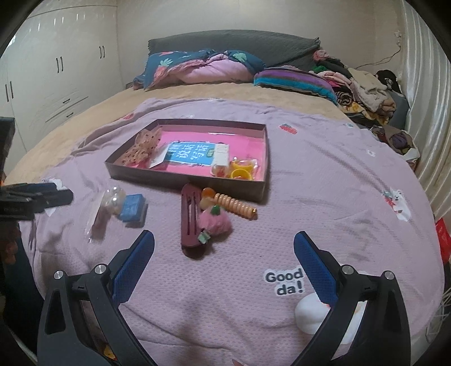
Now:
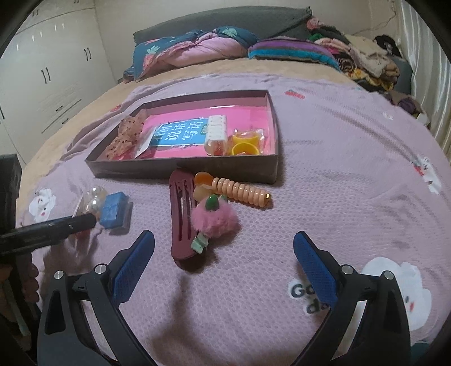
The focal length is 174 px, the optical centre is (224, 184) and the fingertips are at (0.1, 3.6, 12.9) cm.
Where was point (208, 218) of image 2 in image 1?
[212, 220]
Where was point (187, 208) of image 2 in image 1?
[194, 213]
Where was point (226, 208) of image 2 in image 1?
[224, 215]
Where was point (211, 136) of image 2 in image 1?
[216, 162]
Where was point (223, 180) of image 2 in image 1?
[223, 195]
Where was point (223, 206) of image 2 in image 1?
[222, 214]
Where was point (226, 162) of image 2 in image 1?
[225, 182]
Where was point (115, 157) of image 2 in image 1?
[130, 163]
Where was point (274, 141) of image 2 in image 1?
[264, 170]
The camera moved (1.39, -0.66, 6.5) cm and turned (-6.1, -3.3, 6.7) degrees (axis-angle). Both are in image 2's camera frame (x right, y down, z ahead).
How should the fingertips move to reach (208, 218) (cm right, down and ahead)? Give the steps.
Match in image 1: (212, 220)
Lens distortion: small
With the camera's turn undone = (212, 220) rotated by (6.1, 3.3, -6.7) degrees = (225, 202)
Parallax in x = 225 − 208 = 17 px
Pixels from centre = 225 − 224 = 1 px
Depth = (focal length × move right − pixels from centre × move ahead) ÷ parallax = (174 × 1.39 − 1 × 6.5) ÷ 17 = (241.86 − 6.5) ÷ 17 = 235.36 ÷ 17 = 13.8 cm
Right of the camera = (x − centre x) × depth ÷ focal length = (208 − 224) × 13.8 ÷ 174 = -1.3 cm
Down from the camera = (y − centre y) × depth ÷ focal length = (218 − 184) × 13.8 ÷ 174 = 2.7 cm
From the fingertips = (right, down, depth) − fingertips = (-1.3, 2.7, 13.8) − (0.1, 3.6, 12.9) = (-1.4, -0.9, 0.9) cm
Between the fingers? maybe
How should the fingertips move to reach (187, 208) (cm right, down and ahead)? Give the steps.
Match in image 1: (194, 213)
Lens distortion: small
With the camera's turn undone = (194, 213) rotated by (6.1, 3.3, -6.7) degrees = (207, 197)
Parallax in x = 207 − 187 = 20 px
Pixels from centre = 207 − 224 = -17 px
Depth = (focal length × move right − pixels from centre × move ahead) ÷ parallax = (174 × 1.39 − (-17) × 6.5) ÷ 20 = (241.86 − (-110.5)) ÷ 20 = 352.36 ÷ 20 = 17.6 cm
Right of the camera = (x − centre x) × depth ÷ focal length = (187 − 224) × 17.6 ÷ 174 = -3.7 cm
Down from the camera = (y − centre y) × depth ÷ focal length = (208 − 184) × 17.6 ÷ 174 = 2.4 cm
From the fingertips = (right, down, depth) − fingertips = (-3.7, 2.4, 17.6) − (0.1, 3.6, 12.9) = (-3.8, -1.2, 4.7) cm
Between the fingers? no
